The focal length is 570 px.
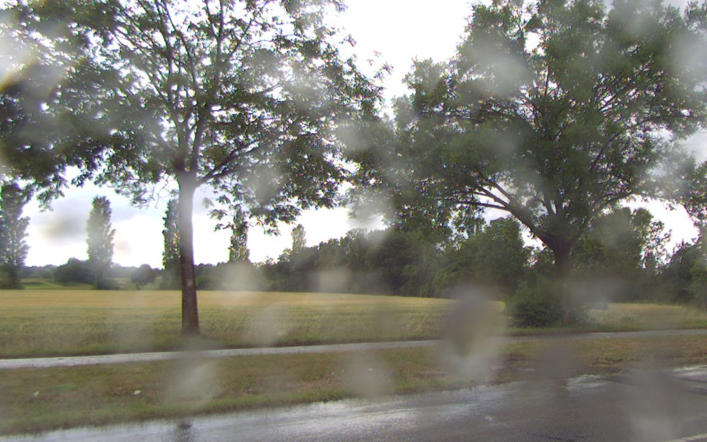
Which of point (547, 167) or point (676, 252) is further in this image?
point (676, 252)

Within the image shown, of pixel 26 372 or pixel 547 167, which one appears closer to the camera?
pixel 26 372

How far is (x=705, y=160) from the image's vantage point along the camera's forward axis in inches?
906

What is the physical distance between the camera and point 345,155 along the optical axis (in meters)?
15.5

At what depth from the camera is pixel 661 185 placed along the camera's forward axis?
2108 cm

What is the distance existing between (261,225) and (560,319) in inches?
466

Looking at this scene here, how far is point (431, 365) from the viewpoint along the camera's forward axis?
1083 cm

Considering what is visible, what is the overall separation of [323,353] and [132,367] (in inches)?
144

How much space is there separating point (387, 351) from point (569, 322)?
38.5ft

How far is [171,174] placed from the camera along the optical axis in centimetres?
1713

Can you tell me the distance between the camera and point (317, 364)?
1058 cm

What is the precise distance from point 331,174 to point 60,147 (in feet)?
19.2

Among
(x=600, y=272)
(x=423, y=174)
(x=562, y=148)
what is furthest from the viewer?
(x=600, y=272)

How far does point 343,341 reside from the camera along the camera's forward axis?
15096 millimetres

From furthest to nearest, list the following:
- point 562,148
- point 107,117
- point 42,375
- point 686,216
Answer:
point 686,216
point 562,148
point 107,117
point 42,375

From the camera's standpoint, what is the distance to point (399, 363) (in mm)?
10890

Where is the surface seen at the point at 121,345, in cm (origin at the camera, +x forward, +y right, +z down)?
(1403, -561, 292)

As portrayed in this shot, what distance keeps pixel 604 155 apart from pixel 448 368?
15.2 meters

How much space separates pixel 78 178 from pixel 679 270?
70.4 meters

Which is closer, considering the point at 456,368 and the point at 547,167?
the point at 456,368

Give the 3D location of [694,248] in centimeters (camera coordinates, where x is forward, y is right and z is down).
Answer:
(6257, 3857, 297)

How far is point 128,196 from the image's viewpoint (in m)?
20.1

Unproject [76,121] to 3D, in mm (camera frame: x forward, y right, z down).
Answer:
(10405, -4783, -1636)
